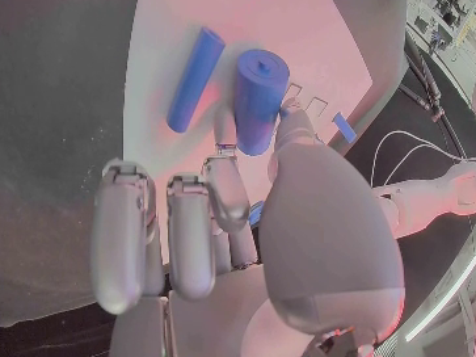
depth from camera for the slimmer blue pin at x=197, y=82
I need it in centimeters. 8.6 centimeters
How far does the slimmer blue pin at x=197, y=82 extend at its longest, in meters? 0.050 meters
